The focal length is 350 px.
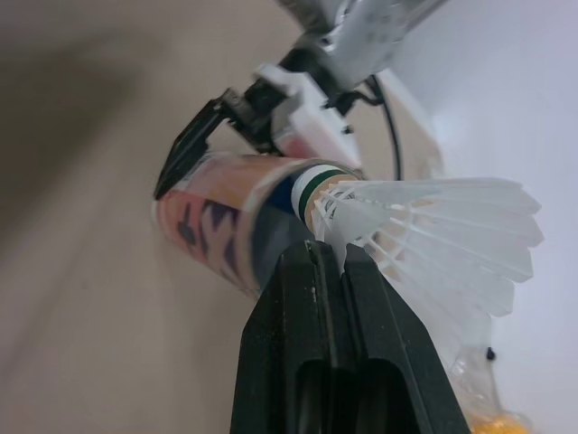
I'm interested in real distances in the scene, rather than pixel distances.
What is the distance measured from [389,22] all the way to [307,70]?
6.0 centimetres

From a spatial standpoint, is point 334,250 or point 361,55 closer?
point 334,250

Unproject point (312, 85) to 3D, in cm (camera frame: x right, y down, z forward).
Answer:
(1.4, -8.1, 21.6)

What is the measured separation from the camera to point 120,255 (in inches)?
8.52

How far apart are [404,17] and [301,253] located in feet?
0.707

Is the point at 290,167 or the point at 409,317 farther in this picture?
the point at 290,167

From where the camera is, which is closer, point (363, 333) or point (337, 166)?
point (363, 333)

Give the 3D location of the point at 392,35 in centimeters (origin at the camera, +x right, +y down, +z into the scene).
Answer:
(6.7, -12.0, 23.1)

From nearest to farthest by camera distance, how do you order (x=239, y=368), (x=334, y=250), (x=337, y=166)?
(x=239, y=368) < (x=334, y=250) < (x=337, y=166)

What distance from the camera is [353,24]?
22.4 centimetres

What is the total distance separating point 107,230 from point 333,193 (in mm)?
165

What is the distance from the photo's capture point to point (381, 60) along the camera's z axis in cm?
24.2

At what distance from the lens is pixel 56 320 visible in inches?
7.06

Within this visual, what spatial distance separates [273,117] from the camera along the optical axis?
213 mm

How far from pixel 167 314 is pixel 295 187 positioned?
144 mm

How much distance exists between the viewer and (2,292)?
6.58 inches

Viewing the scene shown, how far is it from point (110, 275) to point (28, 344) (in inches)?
2.06

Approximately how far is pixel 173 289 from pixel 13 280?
8.7cm

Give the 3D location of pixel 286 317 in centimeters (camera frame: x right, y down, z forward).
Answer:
(-0.1, 1.8, 6.2)

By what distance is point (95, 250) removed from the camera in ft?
0.678

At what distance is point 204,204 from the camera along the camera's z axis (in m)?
0.180

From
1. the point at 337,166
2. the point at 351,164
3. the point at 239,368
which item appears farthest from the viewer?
the point at 351,164

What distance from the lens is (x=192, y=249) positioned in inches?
7.76
